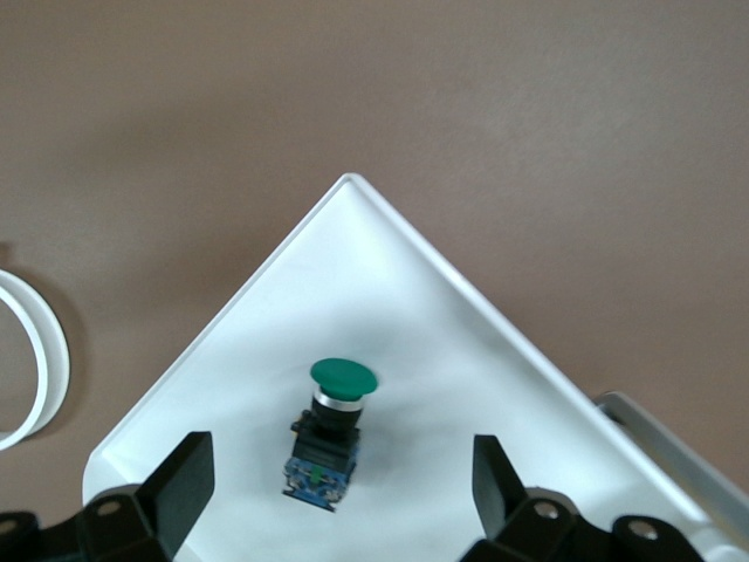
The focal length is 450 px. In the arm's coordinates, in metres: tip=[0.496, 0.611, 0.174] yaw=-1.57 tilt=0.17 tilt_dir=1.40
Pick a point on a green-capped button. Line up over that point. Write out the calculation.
Green-capped button: pixel (344, 379)
Going straight down, the gripper lands at: (388, 366)
Gap right in the picture: about -0.021 m
Gap up in the picture: about -0.002 m
Picture right, in the arm's axes = (cos(yaw), sin(yaw)) = (cos(-1.57), sin(-1.57)) = (0.001, -1.000)
Picture up, in the arm's axes = (-sin(yaw), cos(yaw)) = (1.000, 0.001)
Move = gap right * picture right + gap up * picture up = -0.021 * (0.001, -1.000) + (-0.002) * (1.000, 0.001) = (-0.002, 0.021) m
Goal = tip + move = (0.496, 0.611) + (-0.002, 0.021) = (0.494, 0.632) m
Distance to move = sqrt((-0.002)^2 + 0.021^2) = 0.021 m
Already lined up (within 0.02 m)? 0.021 >= 0.02, so no
